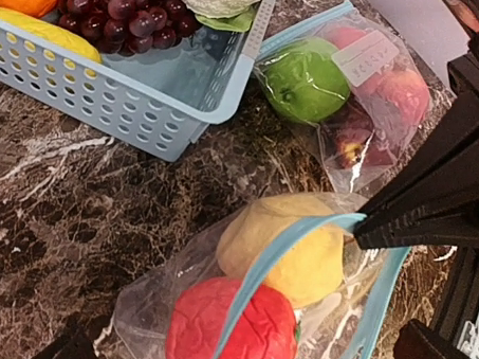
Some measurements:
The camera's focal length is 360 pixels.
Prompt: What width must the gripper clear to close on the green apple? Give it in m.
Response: 0.065

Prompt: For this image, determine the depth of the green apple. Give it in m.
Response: 0.290

